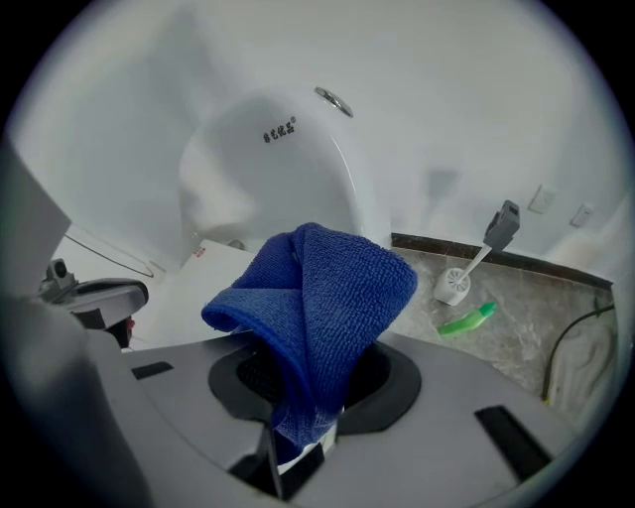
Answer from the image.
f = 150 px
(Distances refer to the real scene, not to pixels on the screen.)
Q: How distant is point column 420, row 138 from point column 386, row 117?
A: About 3.9 in, straight-line.
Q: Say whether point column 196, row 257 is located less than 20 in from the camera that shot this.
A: Yes
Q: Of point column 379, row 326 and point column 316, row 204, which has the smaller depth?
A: Point column 379, row 326 is closer.
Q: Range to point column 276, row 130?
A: 4.7 in.
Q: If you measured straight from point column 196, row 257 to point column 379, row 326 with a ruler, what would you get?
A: It's about 12.7 in.
